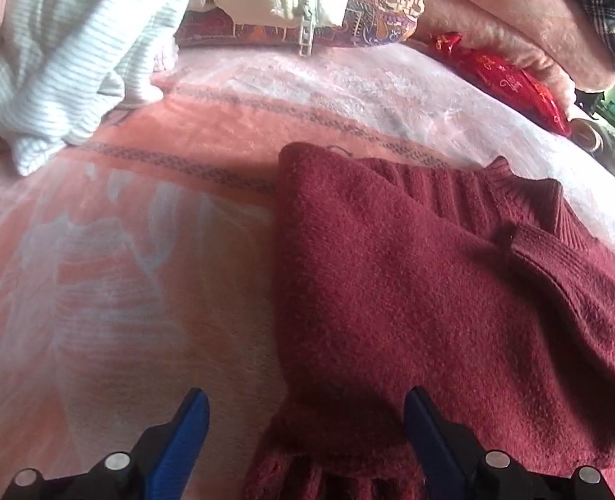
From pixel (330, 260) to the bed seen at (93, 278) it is 12.8 centimetres.
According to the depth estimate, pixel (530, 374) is 14.3 centimetres from the camera.
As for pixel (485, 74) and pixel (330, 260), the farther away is pixel (485, 74).
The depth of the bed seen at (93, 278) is 16.3 centimetres.
